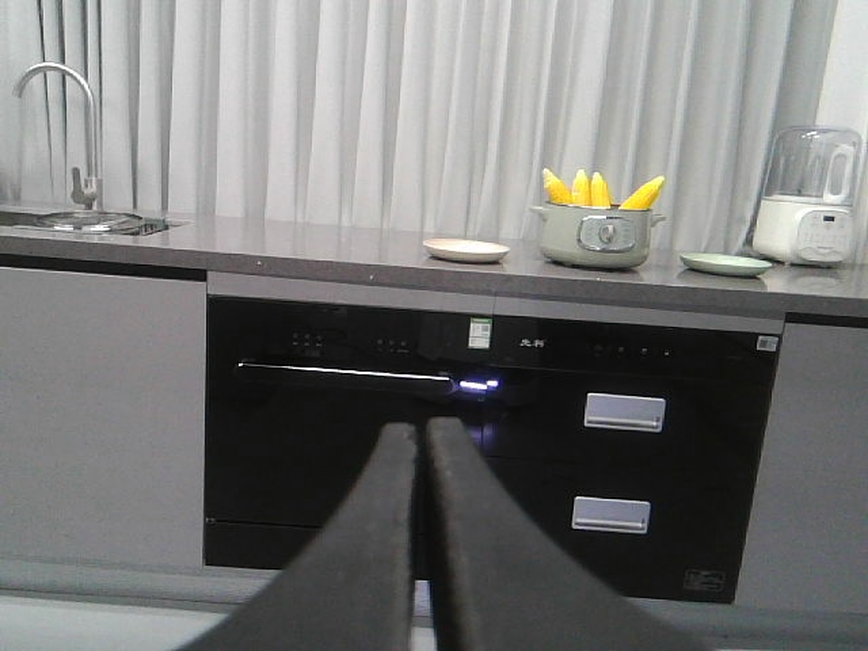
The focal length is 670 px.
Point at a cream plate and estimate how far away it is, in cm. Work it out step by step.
Position in the image: (465, 250)
Edge pixels: (423, 246), (506, 256)
Size in pixels = sqrt((506 - 423)**2 + (256 - 246)**2) = 84 px
True size ~ 17.8 cm
Distance from the camera = focal length * true size / size in pixels = 670 * 17.8 / 84 = 142.0 cm
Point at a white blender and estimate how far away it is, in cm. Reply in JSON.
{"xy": [809, 194], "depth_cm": 176.6}
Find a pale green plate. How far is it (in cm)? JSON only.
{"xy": [724, 265], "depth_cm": 148.1}
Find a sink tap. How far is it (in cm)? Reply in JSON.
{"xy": [94, 125], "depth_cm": 181.6}
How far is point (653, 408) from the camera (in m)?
1.390
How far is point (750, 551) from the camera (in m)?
1.454
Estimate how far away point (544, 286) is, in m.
1.327
